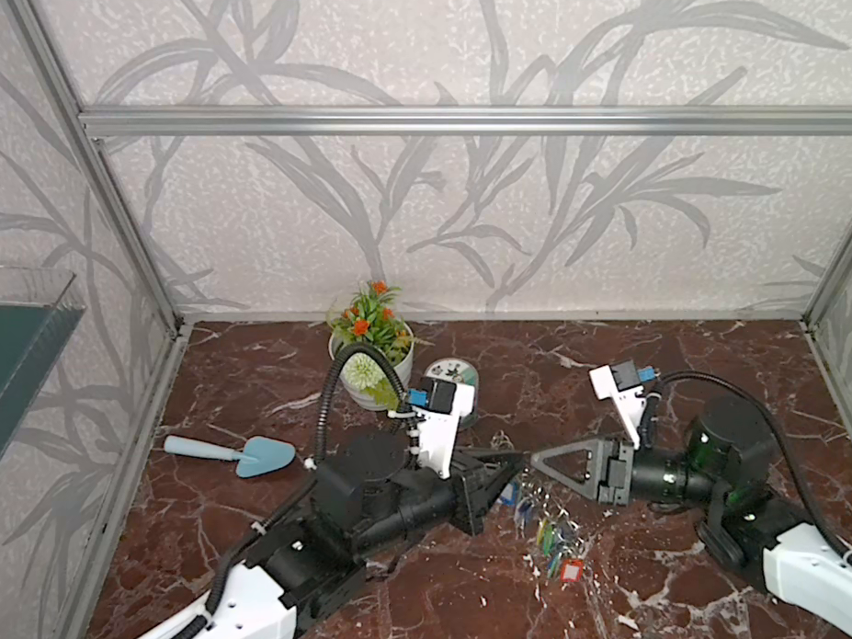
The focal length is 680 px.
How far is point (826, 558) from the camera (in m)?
0.561
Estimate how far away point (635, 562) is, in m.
0.940
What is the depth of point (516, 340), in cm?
121.4
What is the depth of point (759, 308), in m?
1.285
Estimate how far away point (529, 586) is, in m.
0.915
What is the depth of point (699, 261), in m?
1.205
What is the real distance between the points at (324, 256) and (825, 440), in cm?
88.4
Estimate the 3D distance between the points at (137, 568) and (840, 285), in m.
1.221
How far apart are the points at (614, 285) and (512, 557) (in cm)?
55.4
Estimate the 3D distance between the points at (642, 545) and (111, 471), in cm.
83.6
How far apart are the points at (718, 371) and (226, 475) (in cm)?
82.8
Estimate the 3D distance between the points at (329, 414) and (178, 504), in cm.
57.5
